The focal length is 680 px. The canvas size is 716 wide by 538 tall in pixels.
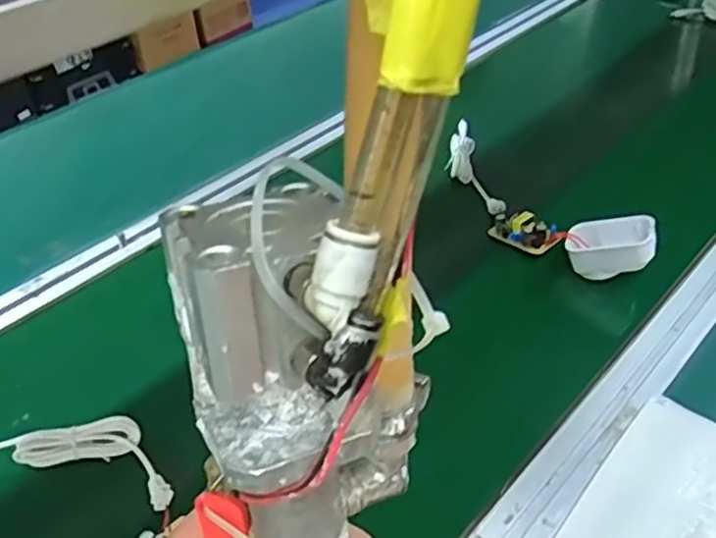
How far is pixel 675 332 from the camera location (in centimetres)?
56.0

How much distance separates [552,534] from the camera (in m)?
0.418

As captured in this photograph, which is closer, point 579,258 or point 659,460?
point 659,460

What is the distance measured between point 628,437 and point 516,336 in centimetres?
26.2

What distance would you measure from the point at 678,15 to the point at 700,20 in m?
0.044

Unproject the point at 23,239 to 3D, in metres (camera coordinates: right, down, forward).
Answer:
(-0.319, -0.028, 0.649)

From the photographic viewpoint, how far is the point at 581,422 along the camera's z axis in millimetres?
500

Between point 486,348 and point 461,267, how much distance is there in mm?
105

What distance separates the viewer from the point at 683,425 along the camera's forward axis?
0.464 meters

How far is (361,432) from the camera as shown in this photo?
6.32 inches

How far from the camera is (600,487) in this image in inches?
17.02

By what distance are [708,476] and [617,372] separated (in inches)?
4.28

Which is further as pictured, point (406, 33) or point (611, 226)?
point (611, 226)

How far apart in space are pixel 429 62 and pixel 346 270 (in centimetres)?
3.7

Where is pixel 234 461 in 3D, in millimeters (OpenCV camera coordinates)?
(-28, 43, 154)

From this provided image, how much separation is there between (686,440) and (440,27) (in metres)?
0.434

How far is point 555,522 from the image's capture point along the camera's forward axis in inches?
16.69

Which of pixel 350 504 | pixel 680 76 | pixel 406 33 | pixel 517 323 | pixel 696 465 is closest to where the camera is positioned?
pixel 406 33

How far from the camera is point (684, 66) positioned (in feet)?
4.970

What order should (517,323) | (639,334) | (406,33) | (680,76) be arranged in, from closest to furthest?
(406,33)
(639,334)
(517,323)
(680,76)

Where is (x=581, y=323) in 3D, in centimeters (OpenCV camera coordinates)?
(21.1, 5.2, 64.6)

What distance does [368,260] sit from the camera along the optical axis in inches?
4.64

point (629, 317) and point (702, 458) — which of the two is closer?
point (702, 458)
